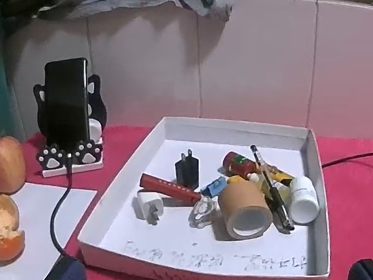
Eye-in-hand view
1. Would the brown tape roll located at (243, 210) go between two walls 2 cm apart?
No
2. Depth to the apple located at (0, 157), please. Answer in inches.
About 15.5 in from the camera.
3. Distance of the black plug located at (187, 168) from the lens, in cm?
Depth: 41.9 cm.
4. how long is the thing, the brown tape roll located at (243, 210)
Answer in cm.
Roughly 7.4 cm.
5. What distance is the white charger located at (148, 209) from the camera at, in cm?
Roughly 38.4 cm.
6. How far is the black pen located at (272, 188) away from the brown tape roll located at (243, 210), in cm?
I get 8.0 cm.
